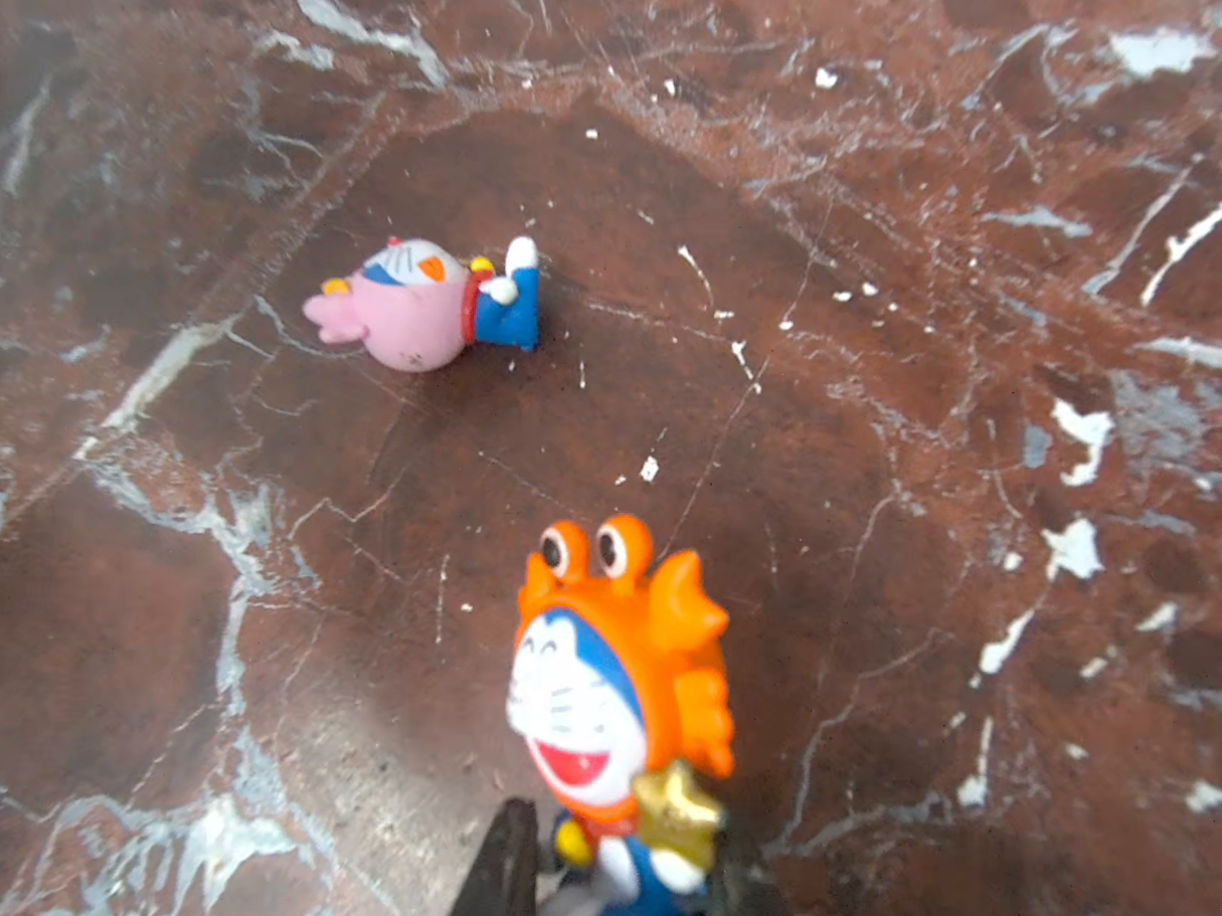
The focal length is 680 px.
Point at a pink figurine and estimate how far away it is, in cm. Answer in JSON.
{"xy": [415, 306], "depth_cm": 14.9}
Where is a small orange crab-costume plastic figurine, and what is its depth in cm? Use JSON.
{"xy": [617, 700], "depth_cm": 7.7}
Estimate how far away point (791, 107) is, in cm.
18.3
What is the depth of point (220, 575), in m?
0.16
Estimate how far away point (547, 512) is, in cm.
15.3
